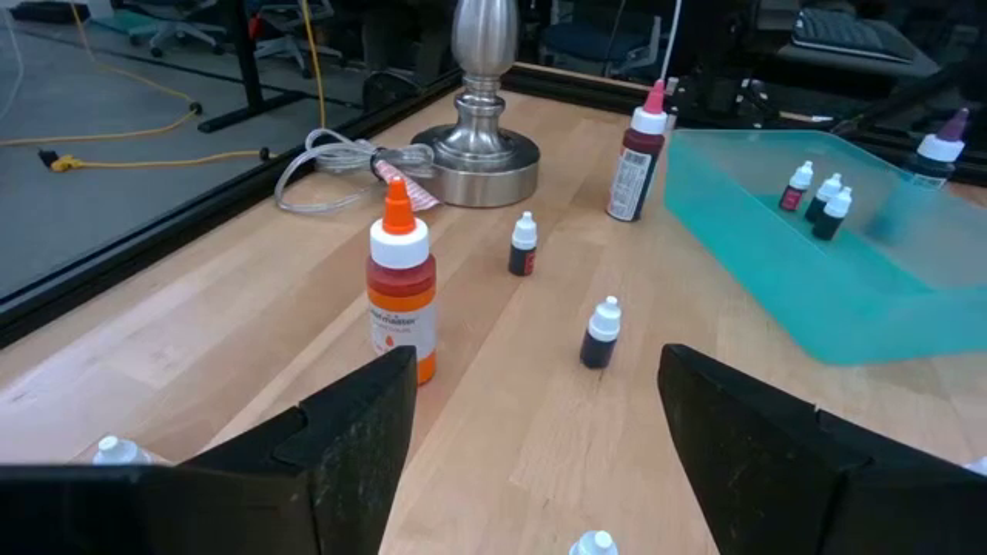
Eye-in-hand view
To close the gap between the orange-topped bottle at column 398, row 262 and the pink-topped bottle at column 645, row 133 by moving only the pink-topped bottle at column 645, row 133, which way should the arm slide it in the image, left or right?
left
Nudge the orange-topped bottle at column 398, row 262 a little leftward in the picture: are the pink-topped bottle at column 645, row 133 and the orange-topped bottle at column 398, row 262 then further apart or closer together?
further apart
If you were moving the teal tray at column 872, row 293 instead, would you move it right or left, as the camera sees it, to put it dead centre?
left
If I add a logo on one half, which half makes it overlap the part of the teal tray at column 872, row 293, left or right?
right
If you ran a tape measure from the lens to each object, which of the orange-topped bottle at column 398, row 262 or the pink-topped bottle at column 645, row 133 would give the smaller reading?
the orange-topped bottle
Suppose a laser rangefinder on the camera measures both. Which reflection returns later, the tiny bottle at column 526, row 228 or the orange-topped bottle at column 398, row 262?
the tiny bottle
